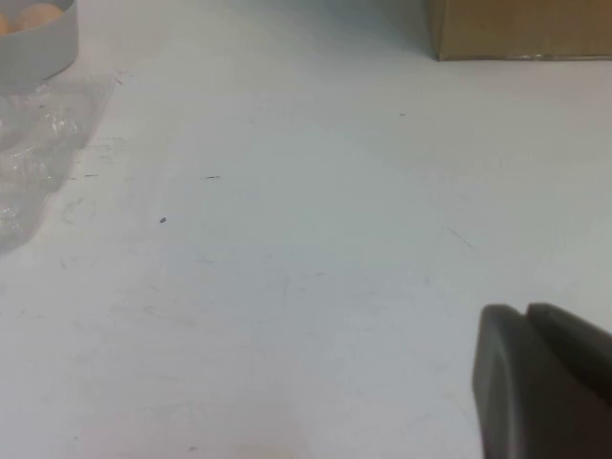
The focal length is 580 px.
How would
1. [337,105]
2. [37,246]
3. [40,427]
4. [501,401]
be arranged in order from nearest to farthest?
[501,401]
[40,427]
[37,246]
[337,105]

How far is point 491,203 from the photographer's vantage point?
318 mm

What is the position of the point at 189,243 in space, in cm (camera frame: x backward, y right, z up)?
(-30.3, -5.7, -0.4)

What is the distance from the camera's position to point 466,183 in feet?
1.084

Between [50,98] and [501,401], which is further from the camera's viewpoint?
[50,98]

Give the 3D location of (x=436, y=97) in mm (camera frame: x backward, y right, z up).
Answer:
(-394, 94, 94)

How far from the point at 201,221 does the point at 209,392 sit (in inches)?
4.12

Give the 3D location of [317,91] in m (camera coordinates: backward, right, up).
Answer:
(-0.415, 0.014, 0.104)

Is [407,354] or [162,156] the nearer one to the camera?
[407,354]

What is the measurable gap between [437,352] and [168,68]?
12.57 inches

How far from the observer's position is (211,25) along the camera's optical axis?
20.21 inches

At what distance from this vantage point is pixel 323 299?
0.900 ft

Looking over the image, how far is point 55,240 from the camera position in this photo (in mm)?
315

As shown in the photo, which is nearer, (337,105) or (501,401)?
(501,401)

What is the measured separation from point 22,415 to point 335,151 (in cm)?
21.9

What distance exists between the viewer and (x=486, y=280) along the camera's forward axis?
0.279 meters

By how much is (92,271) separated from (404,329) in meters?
0.158

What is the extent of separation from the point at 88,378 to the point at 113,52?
0.331 meters

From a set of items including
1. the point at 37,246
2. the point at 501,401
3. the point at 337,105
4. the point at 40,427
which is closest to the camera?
the point at 501,401

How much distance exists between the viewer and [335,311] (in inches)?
10.59

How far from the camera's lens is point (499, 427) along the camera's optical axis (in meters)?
0.065

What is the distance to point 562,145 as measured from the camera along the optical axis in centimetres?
35.4

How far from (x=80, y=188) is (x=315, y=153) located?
0.142 metres
